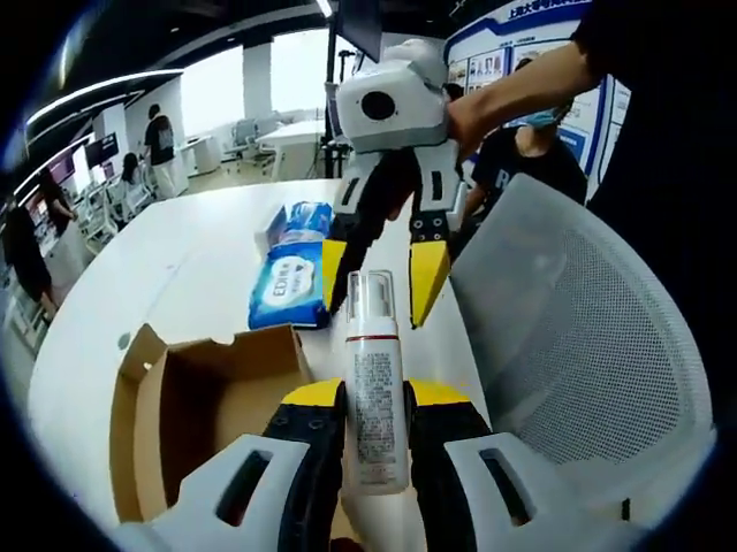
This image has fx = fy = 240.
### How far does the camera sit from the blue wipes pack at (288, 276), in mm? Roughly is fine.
350

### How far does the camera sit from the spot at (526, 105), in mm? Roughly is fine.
169

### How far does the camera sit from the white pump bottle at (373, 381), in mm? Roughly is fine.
103

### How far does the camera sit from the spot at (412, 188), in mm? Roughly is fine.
198

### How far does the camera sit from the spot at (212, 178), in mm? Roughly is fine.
3276

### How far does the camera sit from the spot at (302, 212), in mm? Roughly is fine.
456

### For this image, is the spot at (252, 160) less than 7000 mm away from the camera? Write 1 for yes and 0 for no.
1

